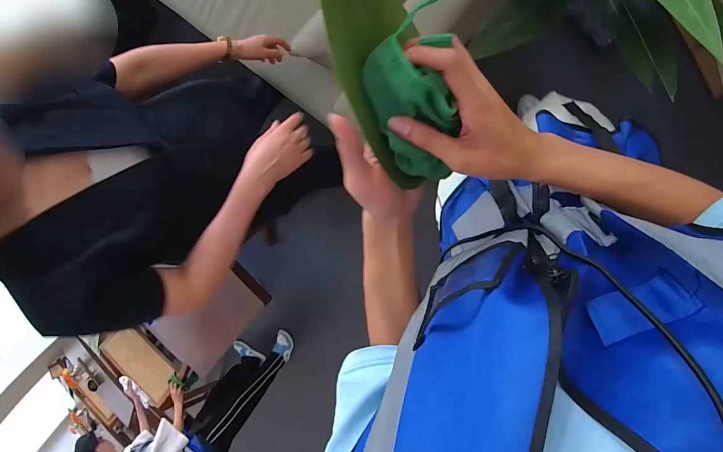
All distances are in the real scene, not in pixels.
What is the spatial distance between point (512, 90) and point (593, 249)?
137.7 centimetres

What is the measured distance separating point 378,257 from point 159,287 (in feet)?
1.277

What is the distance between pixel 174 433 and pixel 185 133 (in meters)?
1.617

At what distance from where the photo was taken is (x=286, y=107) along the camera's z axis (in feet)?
3.715

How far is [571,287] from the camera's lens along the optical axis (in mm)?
231

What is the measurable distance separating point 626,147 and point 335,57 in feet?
1.130

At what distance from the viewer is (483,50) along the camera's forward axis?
0.530 metres

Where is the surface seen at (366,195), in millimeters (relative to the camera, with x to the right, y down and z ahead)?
(4, -27, 344)

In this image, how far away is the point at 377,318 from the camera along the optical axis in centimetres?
43.3

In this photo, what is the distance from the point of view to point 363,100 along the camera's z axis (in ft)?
0.984

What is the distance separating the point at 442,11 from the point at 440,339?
0.652 m

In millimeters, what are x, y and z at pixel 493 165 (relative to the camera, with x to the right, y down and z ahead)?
(109, -51, 304)

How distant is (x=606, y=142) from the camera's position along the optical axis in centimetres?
39.9

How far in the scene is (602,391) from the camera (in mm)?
178

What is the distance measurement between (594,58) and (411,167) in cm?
121.3

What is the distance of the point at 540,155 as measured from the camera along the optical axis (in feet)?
0.999

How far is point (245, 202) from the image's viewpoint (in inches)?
23.86

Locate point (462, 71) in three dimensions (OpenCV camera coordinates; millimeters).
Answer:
(74, -120, 273)
